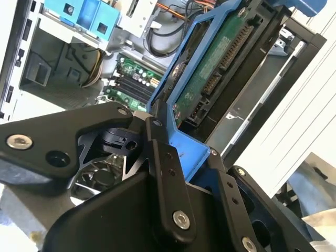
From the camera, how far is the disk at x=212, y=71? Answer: Around 13.5 centimeters
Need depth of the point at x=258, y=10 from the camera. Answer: Around 12.3 centimeters
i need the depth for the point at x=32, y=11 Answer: Around 25.1 centimeters
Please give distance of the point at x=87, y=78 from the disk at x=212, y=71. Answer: Around 35.4 centimeters
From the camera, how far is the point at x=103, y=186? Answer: Around 40.5 centimeters
